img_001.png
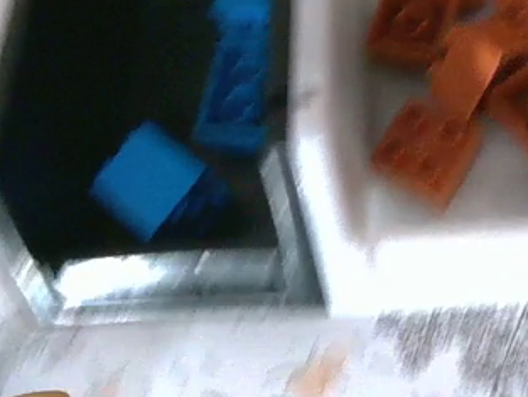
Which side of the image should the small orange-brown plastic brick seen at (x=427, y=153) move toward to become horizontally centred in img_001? left
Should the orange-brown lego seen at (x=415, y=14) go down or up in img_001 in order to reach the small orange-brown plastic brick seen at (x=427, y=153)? down
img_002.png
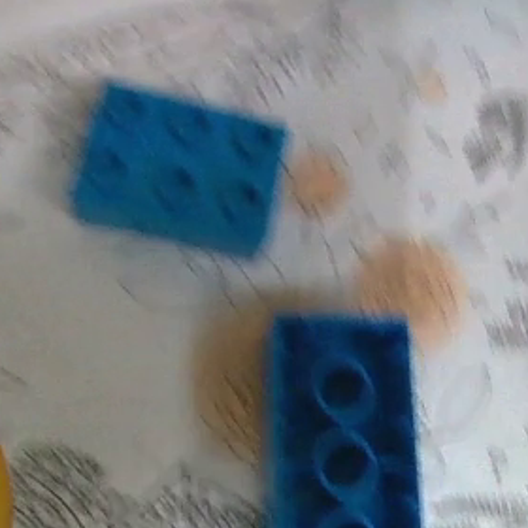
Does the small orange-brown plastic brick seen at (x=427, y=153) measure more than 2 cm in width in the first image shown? yep
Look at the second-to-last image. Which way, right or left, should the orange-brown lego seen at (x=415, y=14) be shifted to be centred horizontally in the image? left
